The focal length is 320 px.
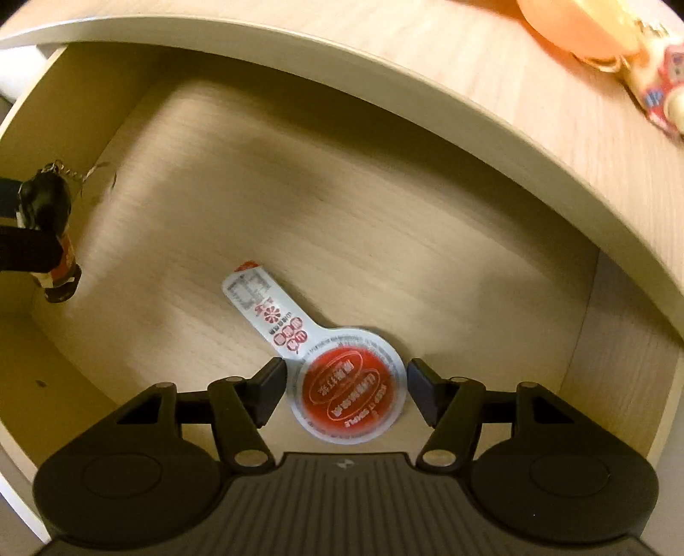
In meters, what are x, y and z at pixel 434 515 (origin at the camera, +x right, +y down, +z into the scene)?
(0.014, 0.036, 0.041)

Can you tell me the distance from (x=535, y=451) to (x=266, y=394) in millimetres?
84

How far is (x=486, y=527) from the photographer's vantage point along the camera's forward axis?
1.44 inches

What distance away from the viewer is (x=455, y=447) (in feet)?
0.198

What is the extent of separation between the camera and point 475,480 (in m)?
0.048

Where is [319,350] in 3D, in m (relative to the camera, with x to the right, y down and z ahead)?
(-0.013, 0.025, 0.138)

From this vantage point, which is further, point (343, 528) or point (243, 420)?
point (243, 420)

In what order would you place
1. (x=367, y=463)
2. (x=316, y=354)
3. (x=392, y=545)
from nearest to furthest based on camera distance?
(x=392, y=545), (x=367, y=463), (x=316, y=354)

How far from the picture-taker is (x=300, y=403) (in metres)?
0.137

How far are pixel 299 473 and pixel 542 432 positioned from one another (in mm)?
55

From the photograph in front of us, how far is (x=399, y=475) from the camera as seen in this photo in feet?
0.172

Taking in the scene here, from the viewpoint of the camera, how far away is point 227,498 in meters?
0.044

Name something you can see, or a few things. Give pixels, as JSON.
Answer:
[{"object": "round red-and-white foil-lidded sachet", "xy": [349, 391]}]

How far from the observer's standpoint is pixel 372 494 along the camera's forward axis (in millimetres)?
48

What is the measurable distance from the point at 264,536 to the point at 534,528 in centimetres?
4.2

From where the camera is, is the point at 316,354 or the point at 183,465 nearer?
the point at 183,465

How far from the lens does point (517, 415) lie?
2.71 inches
